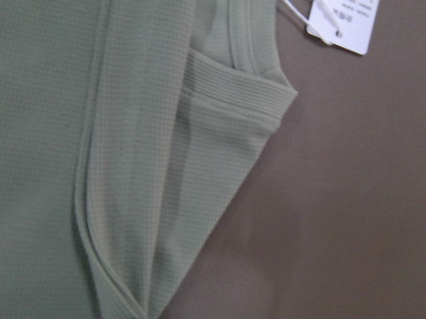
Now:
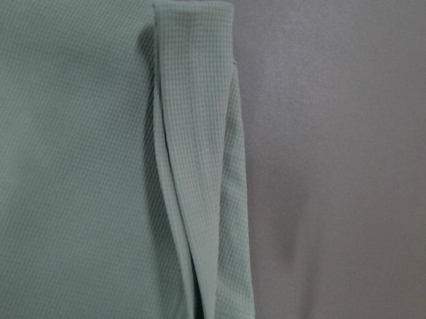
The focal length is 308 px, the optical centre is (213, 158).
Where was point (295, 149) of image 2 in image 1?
out of view
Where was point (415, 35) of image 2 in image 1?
out of view
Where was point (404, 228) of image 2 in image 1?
out of view
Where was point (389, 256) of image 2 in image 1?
out of view
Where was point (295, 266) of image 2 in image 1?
out of view
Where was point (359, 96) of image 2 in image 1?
out of view
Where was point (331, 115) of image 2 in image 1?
out of view
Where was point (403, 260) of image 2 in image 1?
out of view
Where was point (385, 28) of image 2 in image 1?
out of view
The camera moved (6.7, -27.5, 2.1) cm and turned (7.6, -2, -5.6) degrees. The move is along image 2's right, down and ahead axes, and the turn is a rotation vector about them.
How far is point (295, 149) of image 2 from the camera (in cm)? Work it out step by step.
In image 1: out of view, so can't triangulate
Depth ~ 19.1 cm
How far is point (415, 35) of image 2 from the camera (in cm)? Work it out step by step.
In image 1: out of view, so can't triangulate
Depth ~ 21.4 cm
